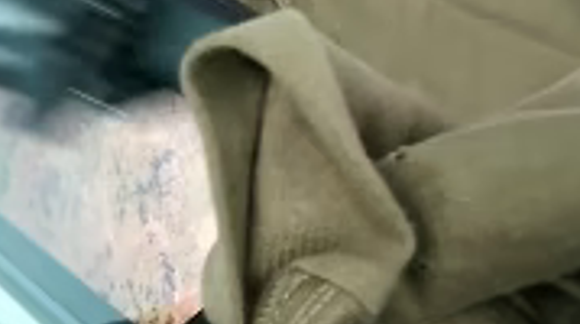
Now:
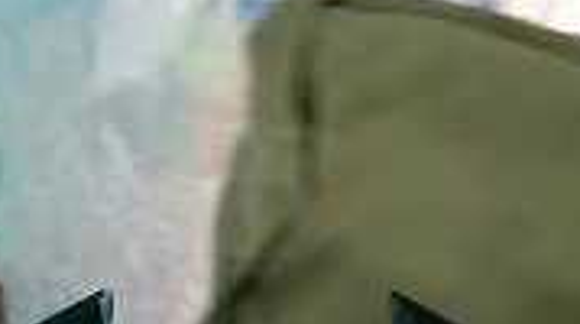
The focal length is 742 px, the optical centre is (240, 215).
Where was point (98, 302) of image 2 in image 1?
on the gripper
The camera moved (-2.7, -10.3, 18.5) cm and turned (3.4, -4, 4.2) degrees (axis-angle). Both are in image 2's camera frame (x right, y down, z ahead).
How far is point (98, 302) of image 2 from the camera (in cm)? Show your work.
In image 1: it moves with the camera, so can't triangulate
Depth ≈ 18.7 cm
